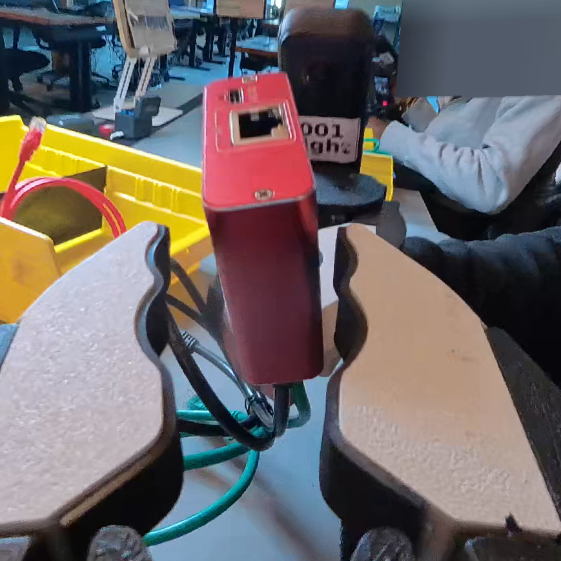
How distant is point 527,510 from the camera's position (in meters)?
0.066

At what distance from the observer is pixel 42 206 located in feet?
1.630

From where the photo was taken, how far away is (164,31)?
1247 mm

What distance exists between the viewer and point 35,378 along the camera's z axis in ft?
0.262

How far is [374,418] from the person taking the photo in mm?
77

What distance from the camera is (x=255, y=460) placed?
31.1 cm

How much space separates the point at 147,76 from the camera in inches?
50.71

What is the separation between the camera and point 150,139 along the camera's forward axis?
3.517 feet

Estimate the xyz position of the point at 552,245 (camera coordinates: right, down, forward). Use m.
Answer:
(0.215, -0.029, 0.427)

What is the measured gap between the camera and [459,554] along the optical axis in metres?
0.064

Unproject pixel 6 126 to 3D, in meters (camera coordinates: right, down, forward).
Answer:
(-0.318, -0.178, 0.579)
